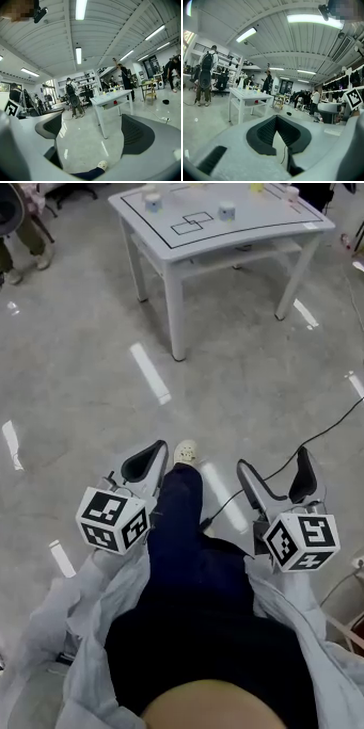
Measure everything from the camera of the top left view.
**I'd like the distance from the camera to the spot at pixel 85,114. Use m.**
It's about 2.267 m away.

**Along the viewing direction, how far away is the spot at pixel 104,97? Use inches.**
39.7 in from the camera.

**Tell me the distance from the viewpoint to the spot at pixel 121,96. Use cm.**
Roughly 86.8 cm.

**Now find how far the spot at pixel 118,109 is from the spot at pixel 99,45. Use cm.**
It's about 283.7 cm.

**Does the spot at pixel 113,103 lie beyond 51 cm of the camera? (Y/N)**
Y

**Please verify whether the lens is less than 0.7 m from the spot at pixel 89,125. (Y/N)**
N

